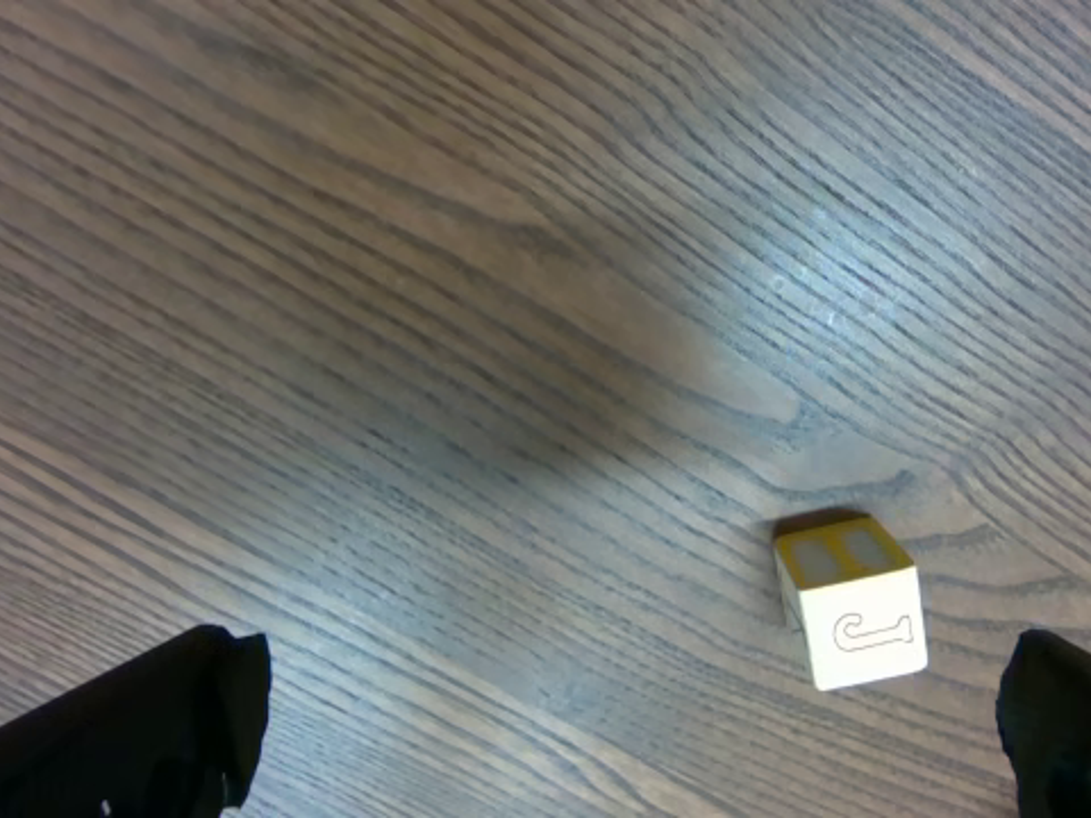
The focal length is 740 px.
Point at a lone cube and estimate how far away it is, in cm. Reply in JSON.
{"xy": [853, 605], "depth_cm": 18.2}
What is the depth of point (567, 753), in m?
0.229
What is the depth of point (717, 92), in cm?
17.6
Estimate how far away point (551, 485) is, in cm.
20.4
